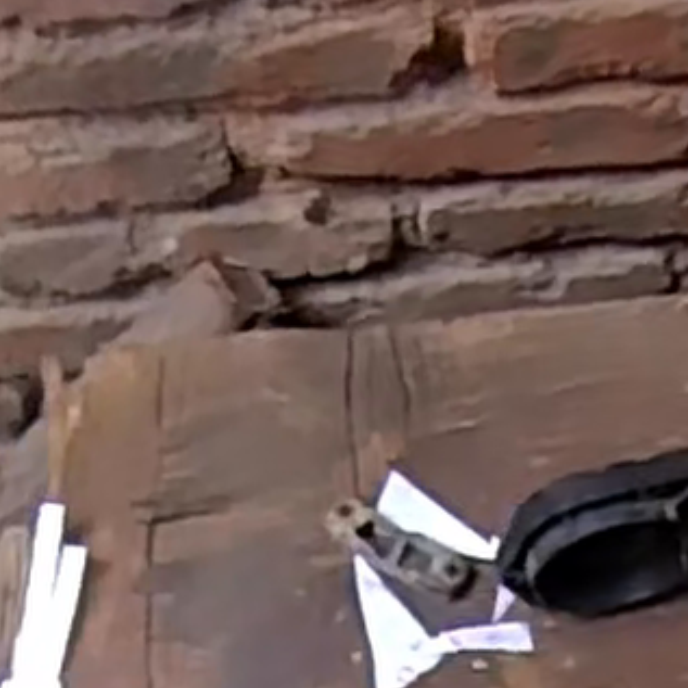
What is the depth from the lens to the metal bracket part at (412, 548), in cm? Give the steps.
Opposite edges: (325, 515), (472, 586)
Actual span across the view ≈ 6.5 cm
Span in the image = √((472 − 325)² + (586 − 515)²) = 163 px
Focal length ≈ 1560 px
Distance from the camera = focal length × actual span ÷ span in the image = 1560 × 6.5 ÷ 163 = 62.2 cm
